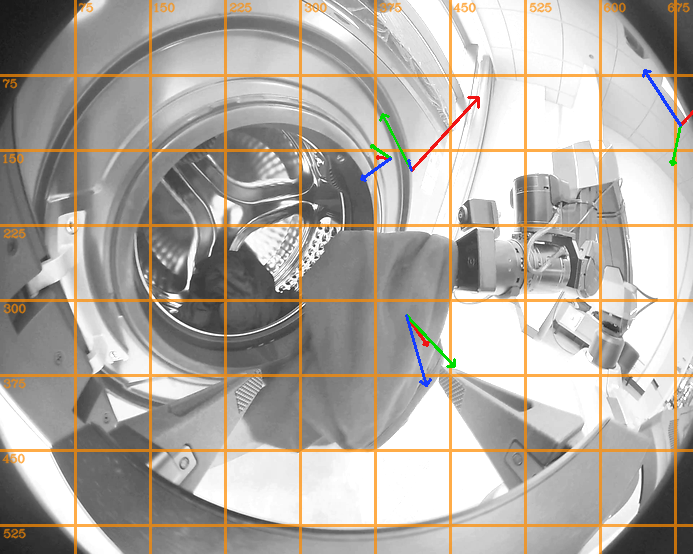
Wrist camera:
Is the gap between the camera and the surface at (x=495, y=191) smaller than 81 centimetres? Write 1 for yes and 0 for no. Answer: 0
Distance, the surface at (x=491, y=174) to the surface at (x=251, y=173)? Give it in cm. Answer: 242.2 centimetres
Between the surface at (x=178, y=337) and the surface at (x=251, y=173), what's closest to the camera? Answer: the surface at (x=178, y=337)
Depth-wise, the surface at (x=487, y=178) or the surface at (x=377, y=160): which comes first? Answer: the surface at (x=377, y=160)
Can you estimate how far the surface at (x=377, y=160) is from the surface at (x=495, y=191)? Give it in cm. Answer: 231.9 centimetres
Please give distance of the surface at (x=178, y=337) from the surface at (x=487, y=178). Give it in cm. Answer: 261.9 centimetres
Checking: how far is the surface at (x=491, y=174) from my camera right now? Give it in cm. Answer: 162.3 centimetres
